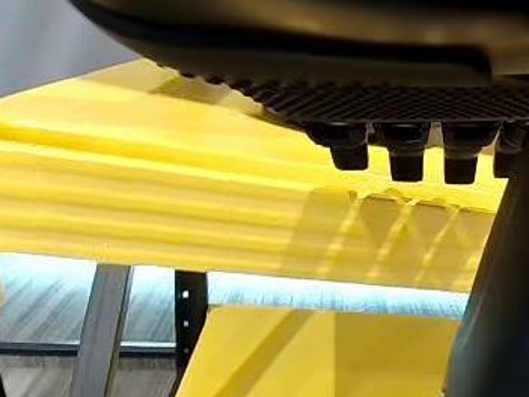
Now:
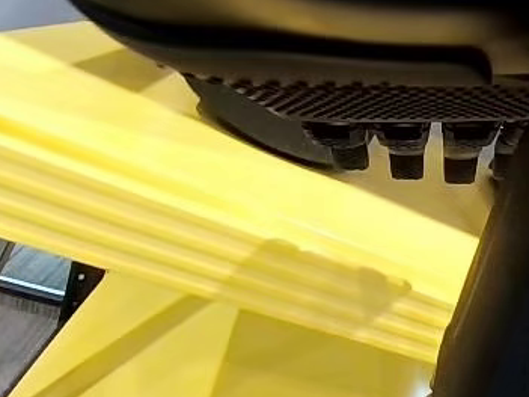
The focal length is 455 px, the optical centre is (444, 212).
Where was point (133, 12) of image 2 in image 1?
on the gripper
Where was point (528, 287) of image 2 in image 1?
on the gripper
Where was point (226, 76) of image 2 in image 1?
on the gripper
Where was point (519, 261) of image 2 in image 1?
on the gripper
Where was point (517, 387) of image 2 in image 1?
on the gripper
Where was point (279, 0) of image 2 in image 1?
on the gripper
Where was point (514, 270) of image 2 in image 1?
on the gripper
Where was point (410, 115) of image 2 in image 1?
on the gripper
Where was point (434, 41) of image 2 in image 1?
on the gripper
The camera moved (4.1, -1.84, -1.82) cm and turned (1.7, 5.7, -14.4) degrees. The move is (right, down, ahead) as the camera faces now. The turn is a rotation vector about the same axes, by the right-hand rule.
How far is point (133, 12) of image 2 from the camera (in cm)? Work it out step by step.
Same point in image 1: it moves with the camera, so can't triangulate
Depth by eye ~ 5.3 cm
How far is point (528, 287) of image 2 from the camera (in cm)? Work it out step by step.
Same point in image 1: it moves with the camera, so can't triangulate
Depth by eye ~ 6.9 cm
